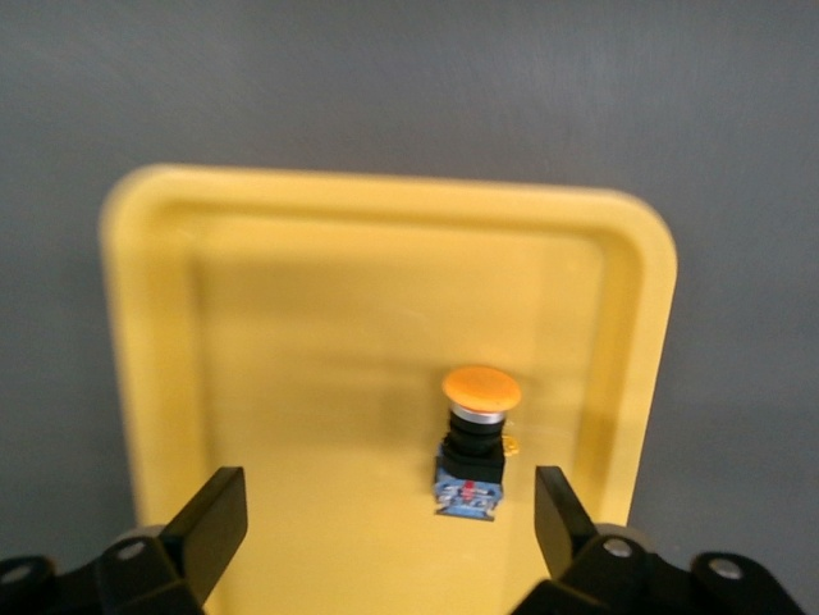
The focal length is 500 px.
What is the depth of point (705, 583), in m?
0.092
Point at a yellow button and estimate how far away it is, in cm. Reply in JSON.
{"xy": [476, 387], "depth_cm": 24.6}
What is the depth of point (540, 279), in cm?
25.3
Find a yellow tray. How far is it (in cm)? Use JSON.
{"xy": [294, 310], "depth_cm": 26.8}
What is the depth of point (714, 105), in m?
0.227
